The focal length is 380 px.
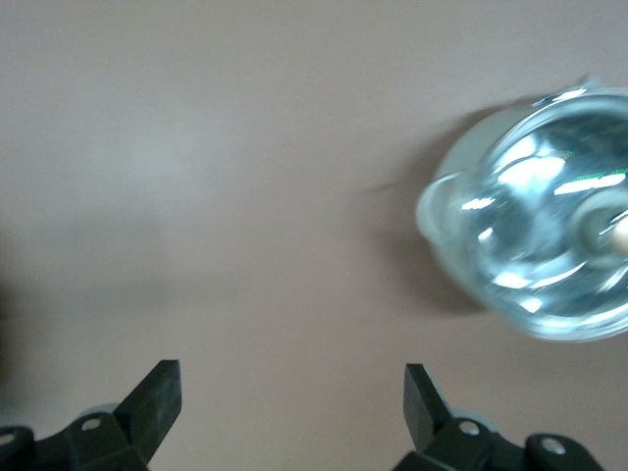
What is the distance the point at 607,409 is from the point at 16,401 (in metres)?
0.874

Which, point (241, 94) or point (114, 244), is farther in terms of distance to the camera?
point (114, 244)

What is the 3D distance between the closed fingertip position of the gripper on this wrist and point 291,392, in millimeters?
422

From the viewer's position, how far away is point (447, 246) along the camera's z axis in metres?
0.409

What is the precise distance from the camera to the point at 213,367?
550 millimetres

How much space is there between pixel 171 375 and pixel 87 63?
0.489 meters

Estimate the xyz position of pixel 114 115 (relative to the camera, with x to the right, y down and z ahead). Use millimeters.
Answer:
(-260, -160, 484)

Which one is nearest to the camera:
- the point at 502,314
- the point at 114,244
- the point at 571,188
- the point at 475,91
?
the point at 502,314

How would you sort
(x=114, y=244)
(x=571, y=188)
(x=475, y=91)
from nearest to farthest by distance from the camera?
(x=571, y=188) < (x=475, y=91) < (x=114, y=244)

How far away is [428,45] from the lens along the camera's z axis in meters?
0.459

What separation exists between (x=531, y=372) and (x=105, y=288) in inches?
24.15

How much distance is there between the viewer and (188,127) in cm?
48.4

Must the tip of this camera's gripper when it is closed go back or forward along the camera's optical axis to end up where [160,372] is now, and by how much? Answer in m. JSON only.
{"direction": "back", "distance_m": 0.029}

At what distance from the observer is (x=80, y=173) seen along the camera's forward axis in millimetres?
500

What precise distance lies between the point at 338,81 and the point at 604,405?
23.07 inches

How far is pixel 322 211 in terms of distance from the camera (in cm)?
50.1

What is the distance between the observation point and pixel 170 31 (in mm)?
463

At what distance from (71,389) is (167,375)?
56.0 centimetres

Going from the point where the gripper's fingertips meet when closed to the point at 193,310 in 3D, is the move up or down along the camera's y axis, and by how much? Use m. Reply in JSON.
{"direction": "down", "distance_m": 0.037}

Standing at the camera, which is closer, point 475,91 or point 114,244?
point 475,91

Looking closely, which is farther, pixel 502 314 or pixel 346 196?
pixel 346 196

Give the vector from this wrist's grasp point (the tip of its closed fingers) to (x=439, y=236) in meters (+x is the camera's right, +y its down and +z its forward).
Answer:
(0.137, -0.065, 0.232)

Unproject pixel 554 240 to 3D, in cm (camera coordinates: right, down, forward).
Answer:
(28.0, 0.1, 44.5)

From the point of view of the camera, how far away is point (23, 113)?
0.487 meters

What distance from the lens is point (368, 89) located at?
471 millimetres

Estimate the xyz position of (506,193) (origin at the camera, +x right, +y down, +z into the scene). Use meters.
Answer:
(0.220, -0.053, 0.439)

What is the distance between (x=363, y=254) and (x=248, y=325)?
0.189m
